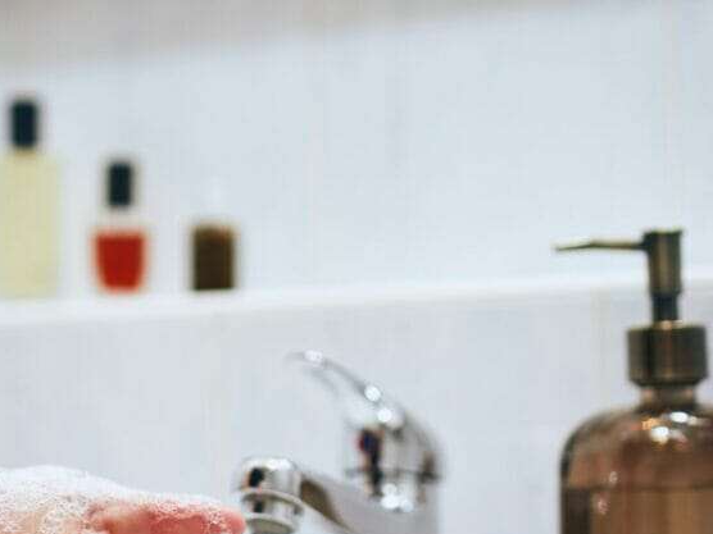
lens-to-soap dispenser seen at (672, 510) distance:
0.78 m
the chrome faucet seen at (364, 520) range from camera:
0.83 m
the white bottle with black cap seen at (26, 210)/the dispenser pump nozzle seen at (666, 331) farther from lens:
the white bottle with black cap
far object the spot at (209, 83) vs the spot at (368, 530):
the spot at (209, 83)
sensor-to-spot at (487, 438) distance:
0.93 m
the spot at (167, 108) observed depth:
1.06 m
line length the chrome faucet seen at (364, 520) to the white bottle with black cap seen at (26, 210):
0.33 m
